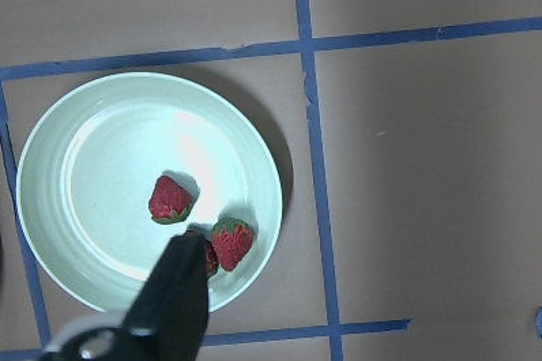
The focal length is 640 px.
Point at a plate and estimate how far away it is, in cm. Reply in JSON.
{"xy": [93, 179], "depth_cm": 48.9}
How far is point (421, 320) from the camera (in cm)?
52.2
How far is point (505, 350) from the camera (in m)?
0.53
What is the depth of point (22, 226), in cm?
50.2
